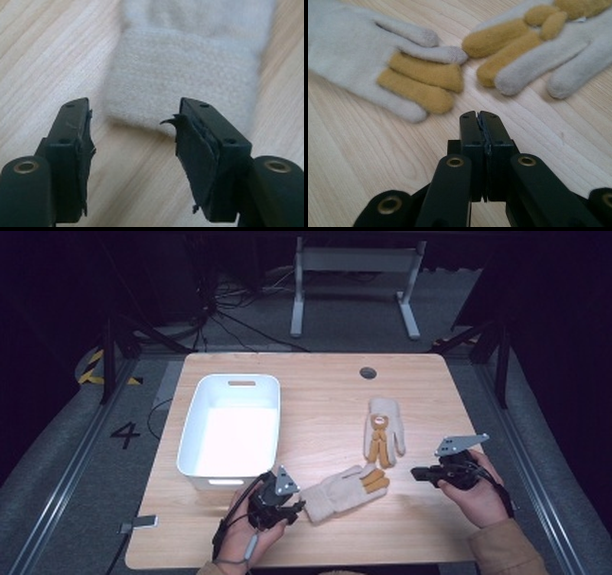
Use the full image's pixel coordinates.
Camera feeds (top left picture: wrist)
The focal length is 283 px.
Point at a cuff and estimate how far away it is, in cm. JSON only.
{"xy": [181, 85], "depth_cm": 14.6}
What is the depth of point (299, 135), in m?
0.150
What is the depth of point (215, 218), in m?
0.083
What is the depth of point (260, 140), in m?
0.148
